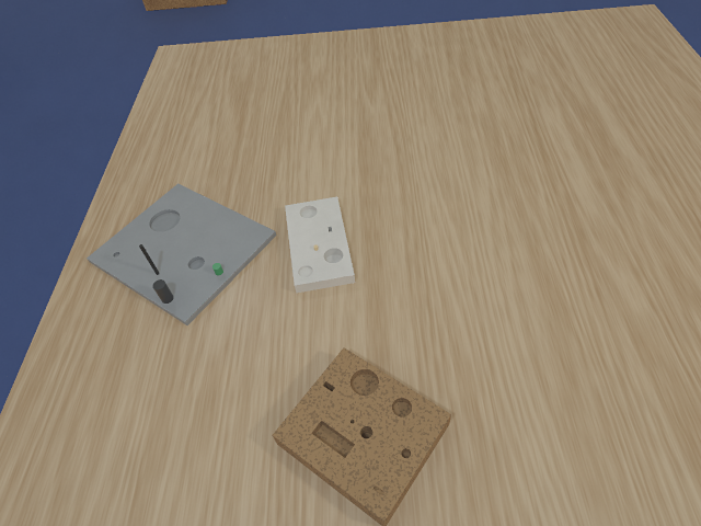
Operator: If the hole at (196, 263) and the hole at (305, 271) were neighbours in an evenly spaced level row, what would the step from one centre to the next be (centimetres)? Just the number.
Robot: 16.5
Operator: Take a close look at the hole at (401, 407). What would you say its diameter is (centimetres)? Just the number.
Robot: 2.2
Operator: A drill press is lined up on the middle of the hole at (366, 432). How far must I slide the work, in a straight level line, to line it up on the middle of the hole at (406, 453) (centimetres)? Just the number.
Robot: 4.6
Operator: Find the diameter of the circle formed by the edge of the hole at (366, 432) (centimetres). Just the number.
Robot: 1.3
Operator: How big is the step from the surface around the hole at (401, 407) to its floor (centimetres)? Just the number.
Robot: 1.1
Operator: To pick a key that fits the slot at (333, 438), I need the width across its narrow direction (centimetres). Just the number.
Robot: 1.7
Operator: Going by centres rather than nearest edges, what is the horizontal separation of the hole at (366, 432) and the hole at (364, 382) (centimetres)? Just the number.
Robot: 5.8
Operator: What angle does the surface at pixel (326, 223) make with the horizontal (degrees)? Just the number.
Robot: 2
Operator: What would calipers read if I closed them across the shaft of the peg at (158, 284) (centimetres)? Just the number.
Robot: 1.7
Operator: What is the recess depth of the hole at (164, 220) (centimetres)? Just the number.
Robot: 0.7
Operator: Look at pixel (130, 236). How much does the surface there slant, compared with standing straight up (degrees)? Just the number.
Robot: 90
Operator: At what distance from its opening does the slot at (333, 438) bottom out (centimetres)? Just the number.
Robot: 1.3
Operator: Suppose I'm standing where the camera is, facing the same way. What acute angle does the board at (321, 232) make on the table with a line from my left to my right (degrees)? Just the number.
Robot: 81
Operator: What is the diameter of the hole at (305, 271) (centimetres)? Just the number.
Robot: 2.0
